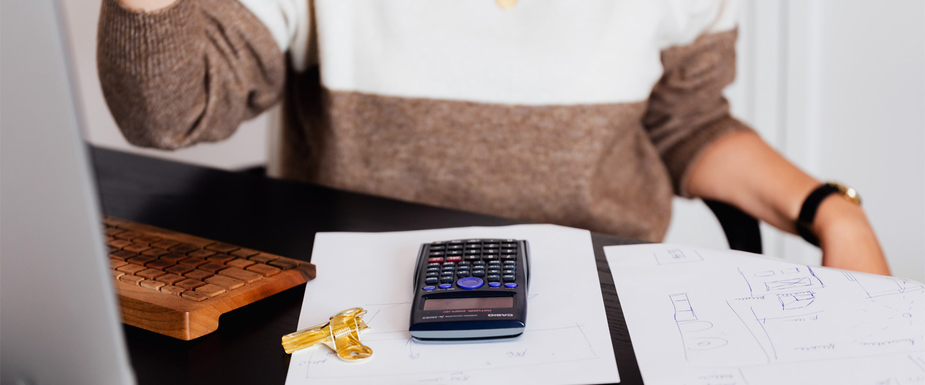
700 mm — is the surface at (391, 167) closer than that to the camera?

no

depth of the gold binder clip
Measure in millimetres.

~565 mm

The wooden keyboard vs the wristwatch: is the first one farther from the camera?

no

